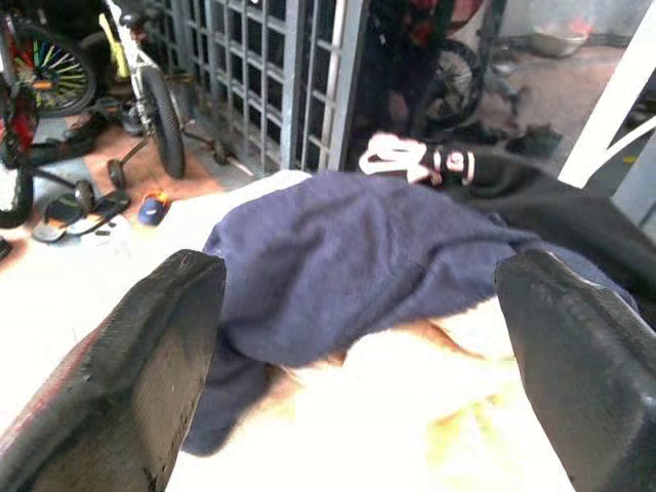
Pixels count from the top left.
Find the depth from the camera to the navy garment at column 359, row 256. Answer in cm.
15.9 cm
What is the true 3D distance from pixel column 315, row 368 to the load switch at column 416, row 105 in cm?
I can't see the load switch here.
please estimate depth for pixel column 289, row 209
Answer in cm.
18.3 cm
